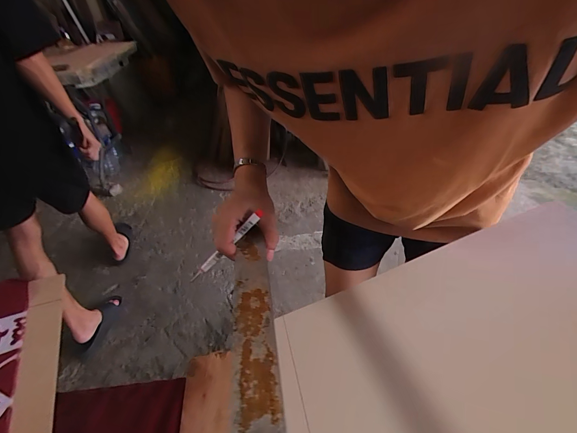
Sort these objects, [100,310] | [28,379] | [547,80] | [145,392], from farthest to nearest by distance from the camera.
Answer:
[100,310]
[145,392]
[28,379]
[547,80]

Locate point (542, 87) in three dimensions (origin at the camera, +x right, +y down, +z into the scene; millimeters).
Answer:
(174, -89, 213)

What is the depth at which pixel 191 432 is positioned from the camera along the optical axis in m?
0.313

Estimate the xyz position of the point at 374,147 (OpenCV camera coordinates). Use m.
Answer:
(0.079, -0.063, 0.286)

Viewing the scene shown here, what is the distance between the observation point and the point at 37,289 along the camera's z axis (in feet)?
1.175

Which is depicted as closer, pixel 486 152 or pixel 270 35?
pixel 270 35

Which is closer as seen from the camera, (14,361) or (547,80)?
(547,80)

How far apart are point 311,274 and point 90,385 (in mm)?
926

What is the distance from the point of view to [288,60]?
24.8cm

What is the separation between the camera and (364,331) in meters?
0.348

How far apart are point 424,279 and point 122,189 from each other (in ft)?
6.936

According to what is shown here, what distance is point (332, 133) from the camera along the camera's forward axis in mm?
287

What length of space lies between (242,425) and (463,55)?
0.934ft

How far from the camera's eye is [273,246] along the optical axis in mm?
401

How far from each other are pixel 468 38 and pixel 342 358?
1.064 ft

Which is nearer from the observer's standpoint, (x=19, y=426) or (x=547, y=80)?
(x=547, y=80)

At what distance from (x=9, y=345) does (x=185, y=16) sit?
14.42 inches

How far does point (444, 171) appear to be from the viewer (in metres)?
0.292

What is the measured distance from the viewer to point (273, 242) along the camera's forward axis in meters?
0.400

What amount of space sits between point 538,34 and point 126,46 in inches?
102.88

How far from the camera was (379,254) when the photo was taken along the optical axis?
639 millimetres

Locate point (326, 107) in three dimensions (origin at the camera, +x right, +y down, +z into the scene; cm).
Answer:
(3.3, -9.4, 26.7)

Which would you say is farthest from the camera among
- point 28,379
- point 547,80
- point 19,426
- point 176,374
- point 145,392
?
point 176,374
